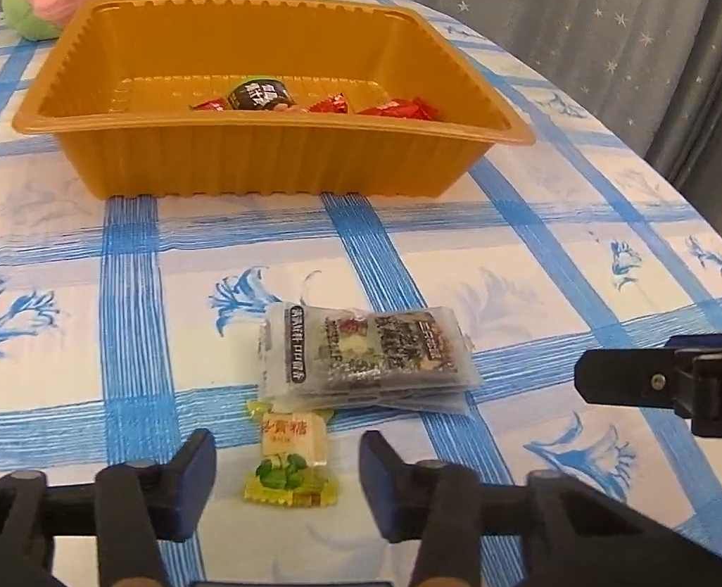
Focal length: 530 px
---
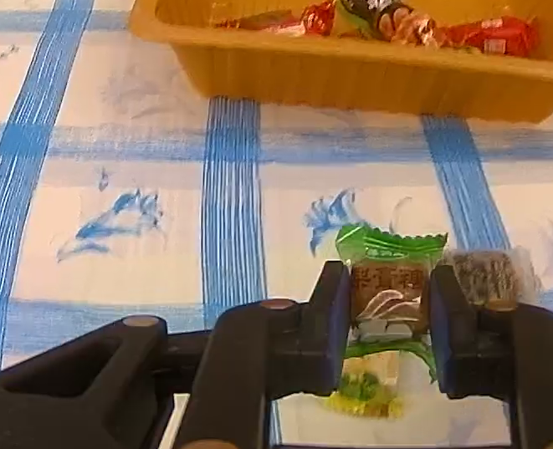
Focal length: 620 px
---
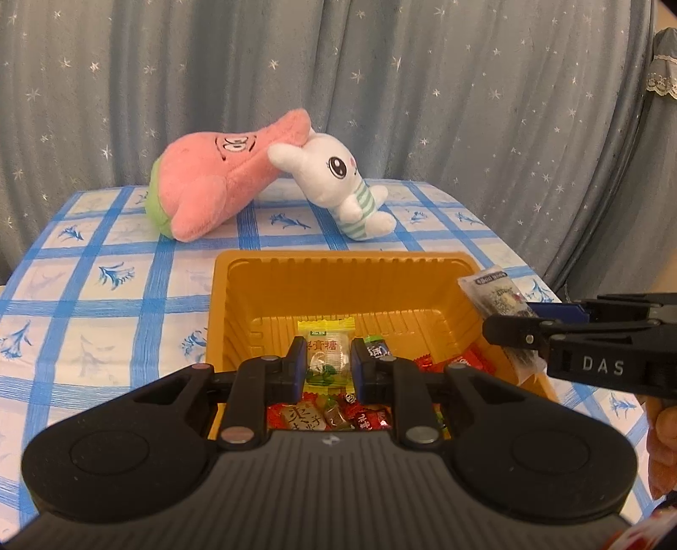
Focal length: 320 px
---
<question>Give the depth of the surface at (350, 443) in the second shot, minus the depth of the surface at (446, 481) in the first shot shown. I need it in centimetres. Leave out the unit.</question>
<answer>14.0</answer>
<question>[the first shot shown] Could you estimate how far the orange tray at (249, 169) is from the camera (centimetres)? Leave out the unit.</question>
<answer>26.4</answer>
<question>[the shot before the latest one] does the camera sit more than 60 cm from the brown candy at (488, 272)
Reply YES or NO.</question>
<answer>NO</answer>
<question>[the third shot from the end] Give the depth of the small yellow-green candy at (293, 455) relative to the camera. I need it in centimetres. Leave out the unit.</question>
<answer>16.6</answer>
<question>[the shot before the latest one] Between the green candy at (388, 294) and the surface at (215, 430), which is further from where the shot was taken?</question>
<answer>green candy at (388, 294)</answer>
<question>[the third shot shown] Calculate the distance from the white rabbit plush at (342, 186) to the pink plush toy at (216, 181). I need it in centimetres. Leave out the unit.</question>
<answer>15.1</answer>
